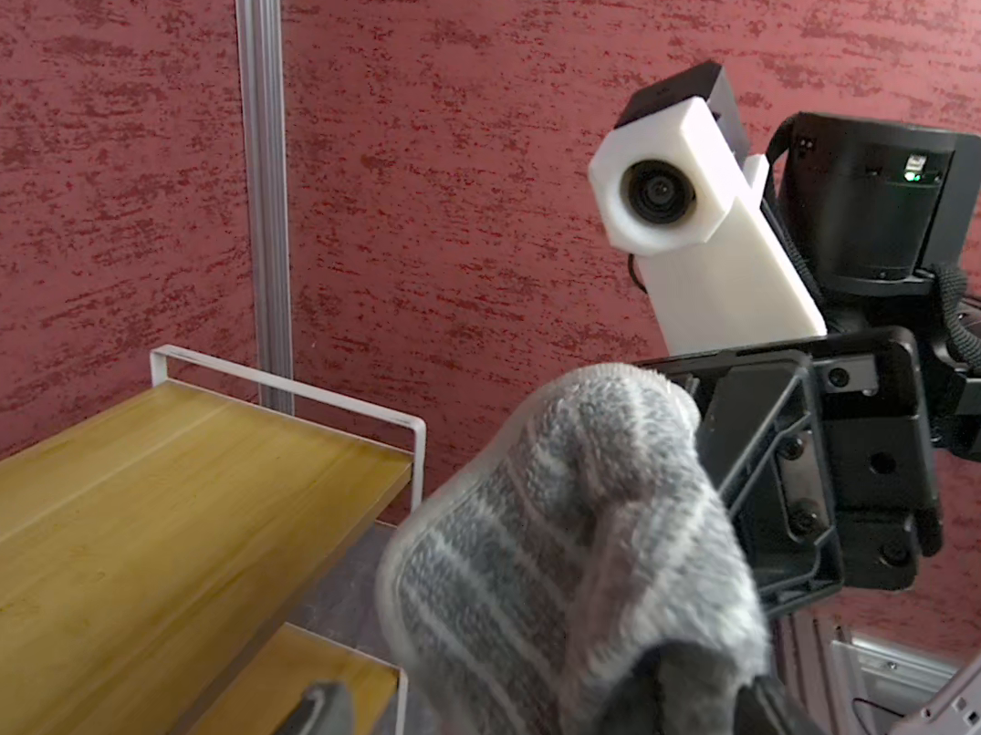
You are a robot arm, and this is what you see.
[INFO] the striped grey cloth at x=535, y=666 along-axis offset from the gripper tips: 3 cm
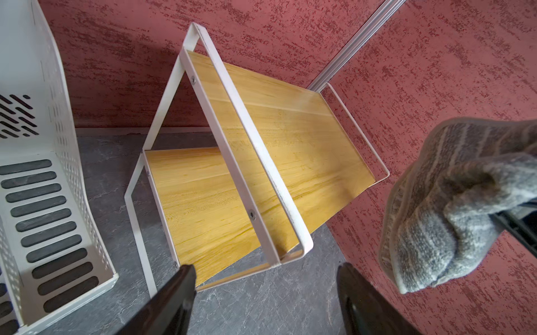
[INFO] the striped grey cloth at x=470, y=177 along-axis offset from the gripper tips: 5 cm
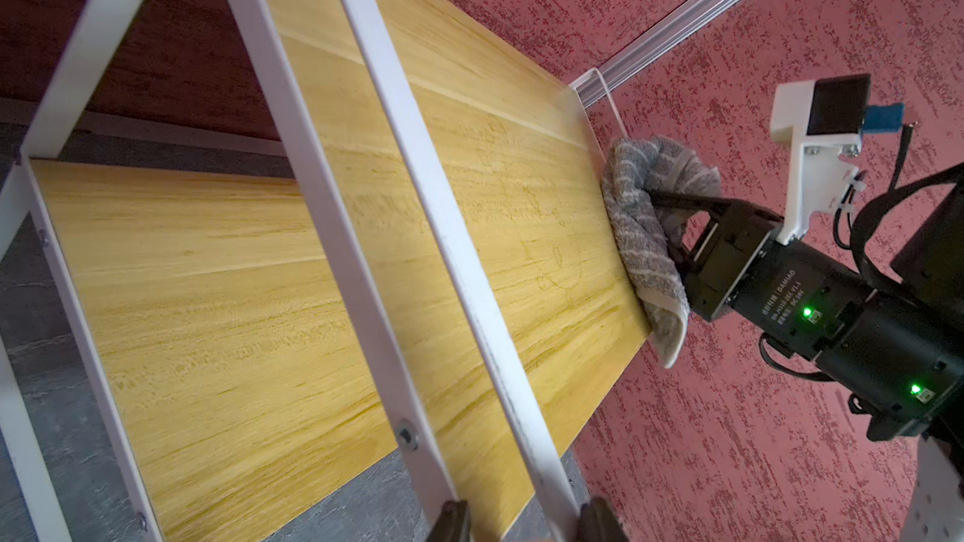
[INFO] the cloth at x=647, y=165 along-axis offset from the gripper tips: 25 cm
